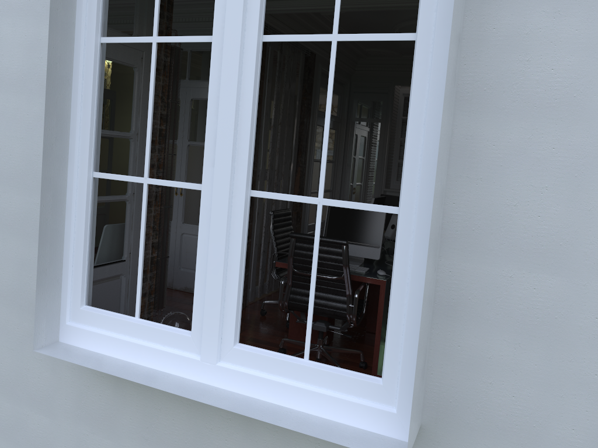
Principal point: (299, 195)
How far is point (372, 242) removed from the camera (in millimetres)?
4041

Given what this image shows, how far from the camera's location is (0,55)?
246 centimetres

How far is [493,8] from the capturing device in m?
1.61

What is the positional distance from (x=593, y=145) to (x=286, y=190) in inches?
176

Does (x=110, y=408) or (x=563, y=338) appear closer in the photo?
(x=563, y=338)

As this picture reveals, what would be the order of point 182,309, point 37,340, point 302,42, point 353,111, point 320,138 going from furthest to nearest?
point 353,111, point 320,138, point 302,42, point 182,309, point 37,340

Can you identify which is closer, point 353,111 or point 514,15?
point 514,15

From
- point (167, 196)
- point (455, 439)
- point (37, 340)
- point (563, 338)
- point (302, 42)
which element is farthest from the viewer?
point (302, 42)

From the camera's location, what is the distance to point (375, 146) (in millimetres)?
9095

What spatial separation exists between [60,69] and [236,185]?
881 millimetres

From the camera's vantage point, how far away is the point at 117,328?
82.0 inches

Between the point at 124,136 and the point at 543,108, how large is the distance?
273cm

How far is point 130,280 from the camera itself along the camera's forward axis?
368cm

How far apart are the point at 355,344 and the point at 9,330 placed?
2750 mm

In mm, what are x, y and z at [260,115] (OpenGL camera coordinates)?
(-371, 777, -5021)

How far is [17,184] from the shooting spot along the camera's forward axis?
8.02 ft

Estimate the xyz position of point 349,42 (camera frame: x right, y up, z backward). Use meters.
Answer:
(0.62, 1.87, -6.33)

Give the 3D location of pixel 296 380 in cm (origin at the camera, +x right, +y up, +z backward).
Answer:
(-1, -64, -178)

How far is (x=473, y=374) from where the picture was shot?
167cm

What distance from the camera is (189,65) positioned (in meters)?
5.45

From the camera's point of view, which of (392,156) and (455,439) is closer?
(455,439)

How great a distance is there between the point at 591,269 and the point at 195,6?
468 centimetres

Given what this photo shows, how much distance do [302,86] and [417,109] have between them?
180 inches
